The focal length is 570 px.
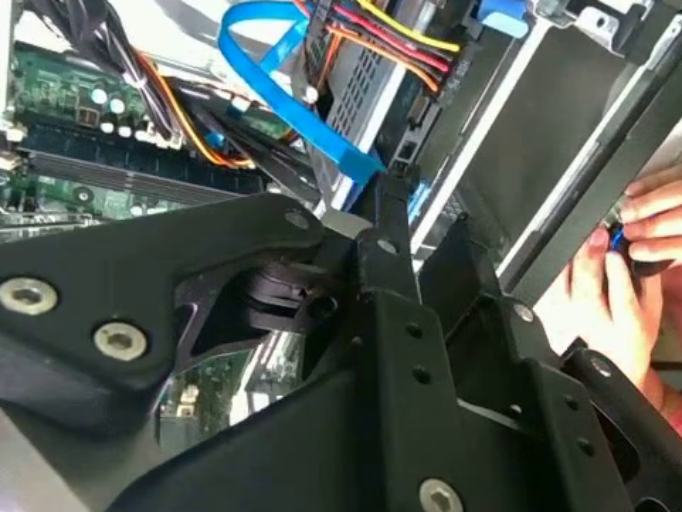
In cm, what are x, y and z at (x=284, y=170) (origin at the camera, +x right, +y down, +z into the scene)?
(-2.9, -4.4, 29.2)

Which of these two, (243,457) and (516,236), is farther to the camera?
(516,236)

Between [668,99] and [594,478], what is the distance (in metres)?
0.173

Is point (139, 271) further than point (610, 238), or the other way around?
point (610, 238)

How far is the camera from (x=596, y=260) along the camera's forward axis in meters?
0.464

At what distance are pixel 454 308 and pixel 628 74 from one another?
0.134m

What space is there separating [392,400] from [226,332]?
4.3 centimetres

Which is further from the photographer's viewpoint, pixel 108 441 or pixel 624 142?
pixel 624 142

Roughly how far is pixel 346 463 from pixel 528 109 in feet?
0.815

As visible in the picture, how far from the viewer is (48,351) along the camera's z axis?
0.210ft

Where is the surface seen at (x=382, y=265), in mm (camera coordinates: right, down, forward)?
(8, 2, 111)

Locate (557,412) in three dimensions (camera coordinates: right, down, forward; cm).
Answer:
(3.3, 2.4, 8.4)

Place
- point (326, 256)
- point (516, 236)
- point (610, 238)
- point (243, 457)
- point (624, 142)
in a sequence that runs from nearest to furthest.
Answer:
1. point (243, 457)
2. point (326, 256)
3. point (624, 142)
4. point (516, 236)
5. point (610, 238)

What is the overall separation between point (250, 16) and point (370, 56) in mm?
52

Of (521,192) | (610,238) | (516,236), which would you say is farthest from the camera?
(610,238)

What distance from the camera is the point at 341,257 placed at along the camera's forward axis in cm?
11.6

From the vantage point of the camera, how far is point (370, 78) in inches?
8.84

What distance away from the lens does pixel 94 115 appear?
318mm

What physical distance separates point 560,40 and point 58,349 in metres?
0.265

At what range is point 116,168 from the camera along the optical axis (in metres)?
0.321

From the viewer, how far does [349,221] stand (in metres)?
0.132

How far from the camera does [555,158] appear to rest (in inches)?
9.47

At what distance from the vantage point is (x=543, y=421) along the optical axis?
8.3 centimetres
